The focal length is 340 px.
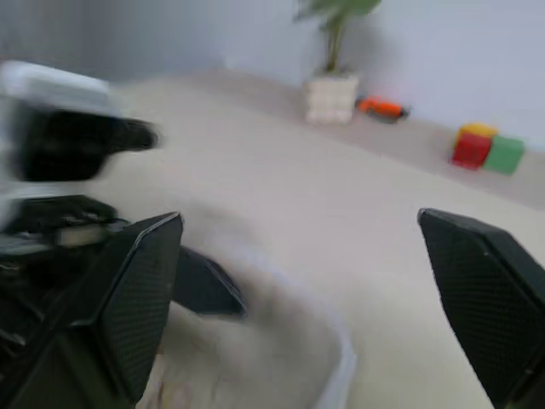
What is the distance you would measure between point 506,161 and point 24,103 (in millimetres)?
549

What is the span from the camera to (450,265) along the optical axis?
3.29 inches

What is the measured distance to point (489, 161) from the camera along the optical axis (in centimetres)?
47.3

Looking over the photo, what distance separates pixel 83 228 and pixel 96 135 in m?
0.044

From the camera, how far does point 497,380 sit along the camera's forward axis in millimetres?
66

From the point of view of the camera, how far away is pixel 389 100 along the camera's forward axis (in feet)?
2.134

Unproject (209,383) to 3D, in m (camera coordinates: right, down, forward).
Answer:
(-0.037, 0.112, 0.209)

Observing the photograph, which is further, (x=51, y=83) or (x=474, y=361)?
(x=51, y=83)

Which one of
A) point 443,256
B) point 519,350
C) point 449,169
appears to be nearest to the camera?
point 519,350

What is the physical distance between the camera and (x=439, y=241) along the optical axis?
90 mm

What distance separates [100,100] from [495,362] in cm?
16.9

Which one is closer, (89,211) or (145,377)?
(145,377)

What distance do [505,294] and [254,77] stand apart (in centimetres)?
85.6

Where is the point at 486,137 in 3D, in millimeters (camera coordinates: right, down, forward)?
(304, -92, 463)

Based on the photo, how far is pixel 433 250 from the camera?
9.4 centimetres

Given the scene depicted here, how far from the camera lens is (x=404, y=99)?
632 millimetres

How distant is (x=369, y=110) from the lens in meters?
0.646

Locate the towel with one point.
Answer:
(256, 341)
